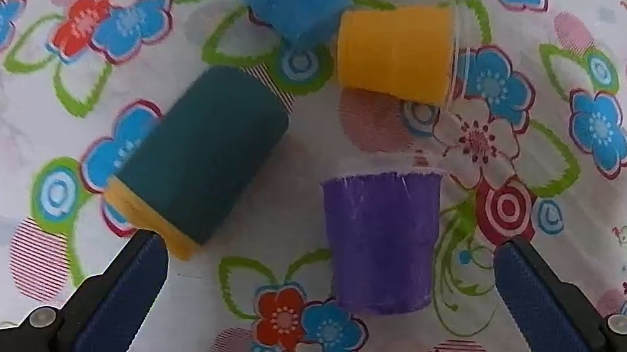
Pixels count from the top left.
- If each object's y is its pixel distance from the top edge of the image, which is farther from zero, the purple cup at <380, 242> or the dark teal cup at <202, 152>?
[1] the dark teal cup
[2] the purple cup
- 2
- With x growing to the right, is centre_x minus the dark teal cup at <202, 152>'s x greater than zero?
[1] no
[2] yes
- 2
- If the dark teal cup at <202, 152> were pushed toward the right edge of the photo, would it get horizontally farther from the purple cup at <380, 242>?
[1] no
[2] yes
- 1
